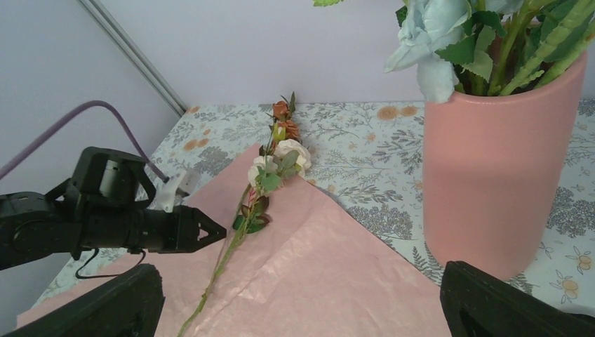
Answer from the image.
> A person stands in front of the camera, facing it. Which of their hands, right or left, is nearer to the vase?
(A) left
(B) right
A
> In a per-half count of items, which half's total, left or right, does the vase not add to?
(A) left
(B) right
A
